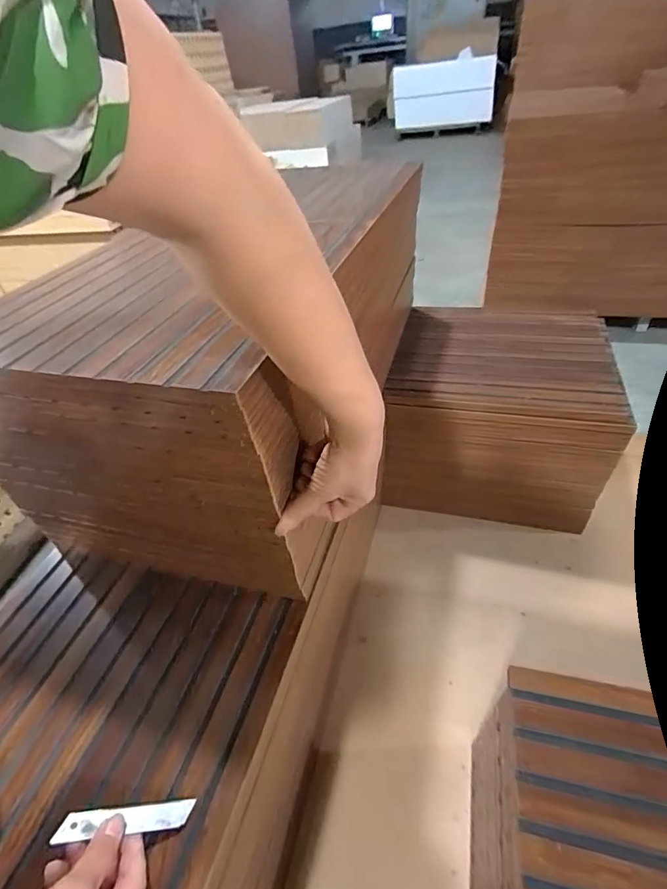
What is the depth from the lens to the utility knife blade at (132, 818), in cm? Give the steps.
Edge pixels: (55, 830), (191, 812)
Actual span across the view: about 11.0 cm
Apparent span = sqrt((191 - 55)^2 + (830 - 812)^2) = 137 px
Focal length: about 440 px
Distance from the camera = focal length * actual span / apparent span = 440 * 11.0 / 137 = 35.3 cm
